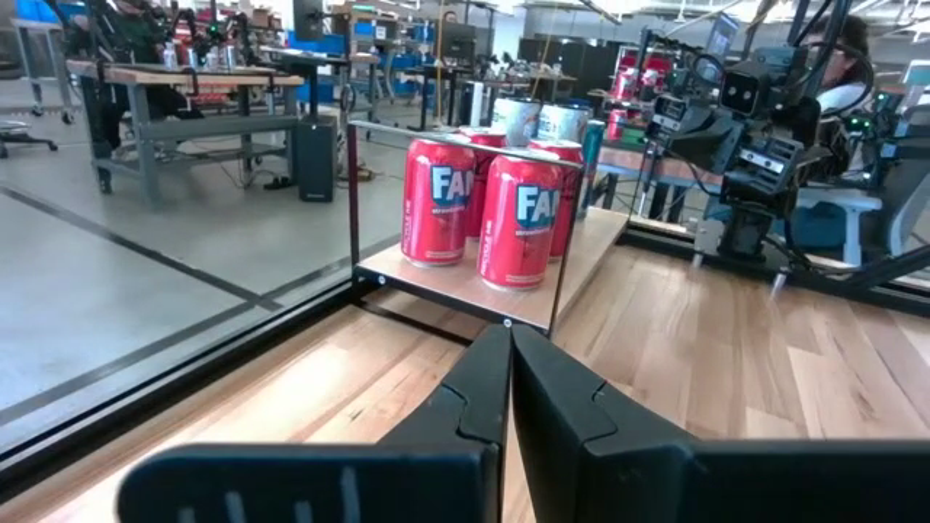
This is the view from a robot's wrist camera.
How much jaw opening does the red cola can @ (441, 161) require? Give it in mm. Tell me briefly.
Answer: Best guess: 61 mm.
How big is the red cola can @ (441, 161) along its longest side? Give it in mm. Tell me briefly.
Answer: 117 mm, roughly.
